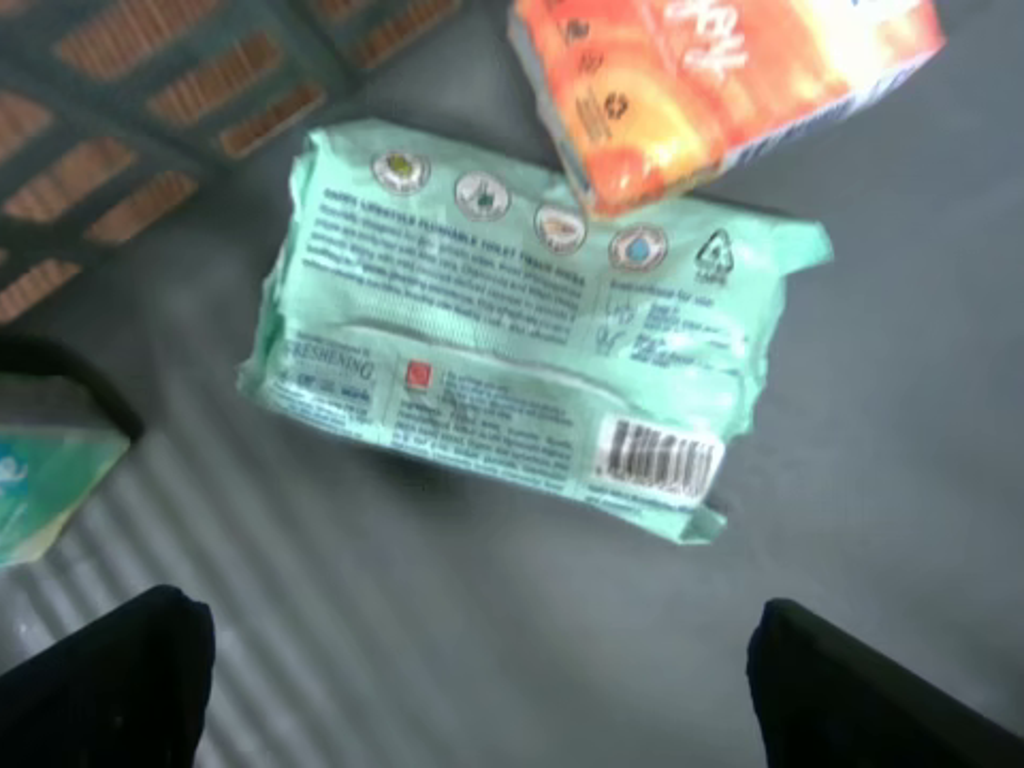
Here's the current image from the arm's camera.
the teal packet seen at (525, 342) to the orange packet seen at (681, 84) straight line = 6 cm
the teal packet seen at (525, 342) len = 11 cm
the teal packet seen at (525, 342) distance from lens = 16 cm
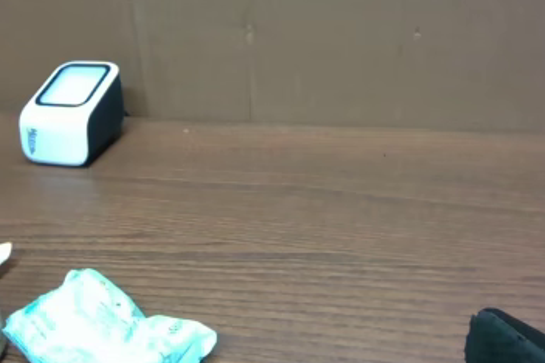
the white box-shaped barcode scanner seen at (71, 117) to the teal packet seen at (113, 357) straight line = 32 cm
the teal packet seen at (113, 357) distance from lens = 29 cm
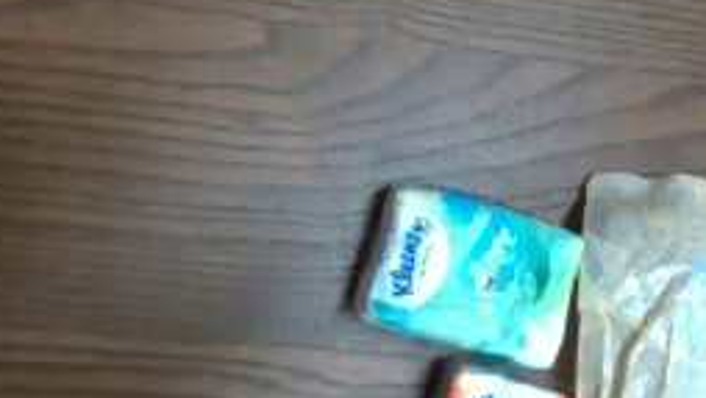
the teal packet seen at (471, 271) distance from lens = 33 cm
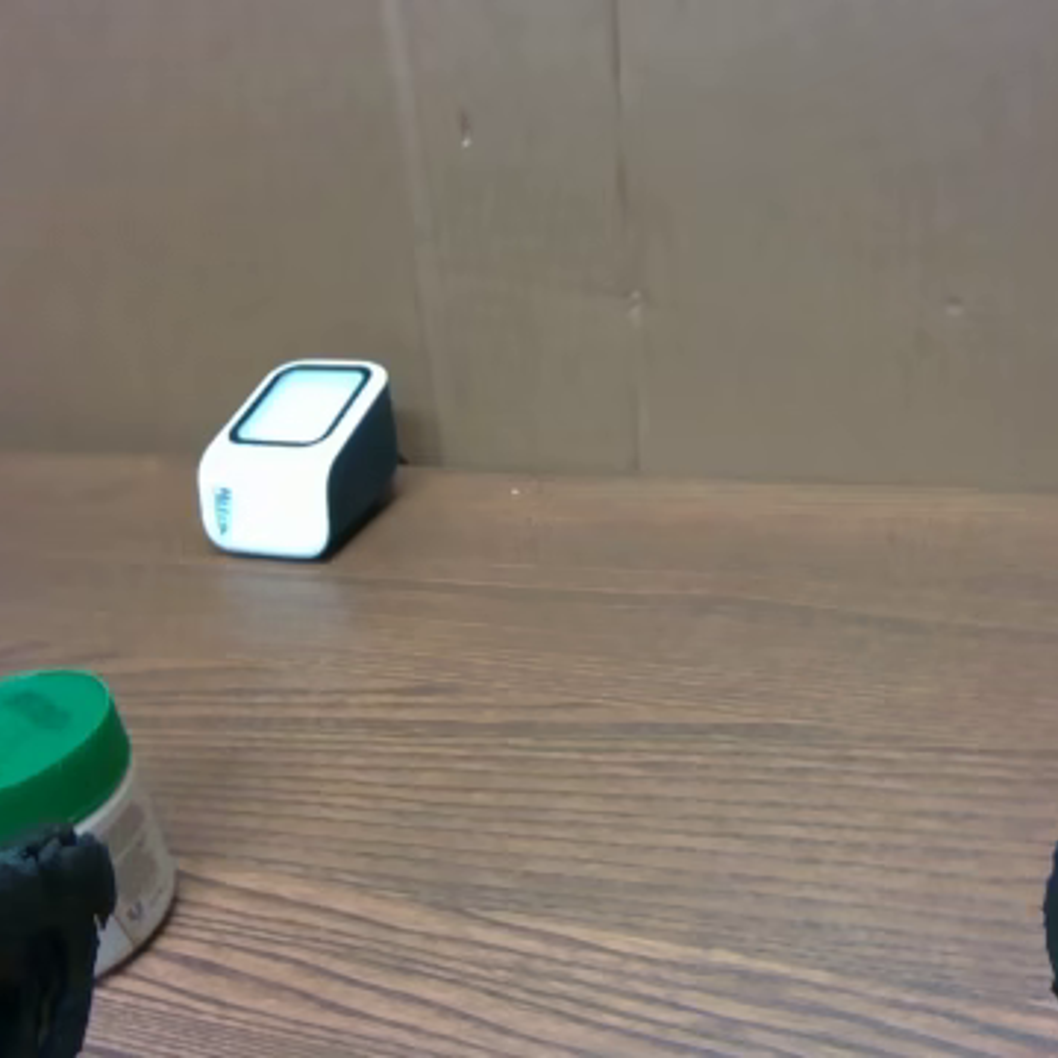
the green-lidded jar seen at (10, 762) distance from lens = 28 cm
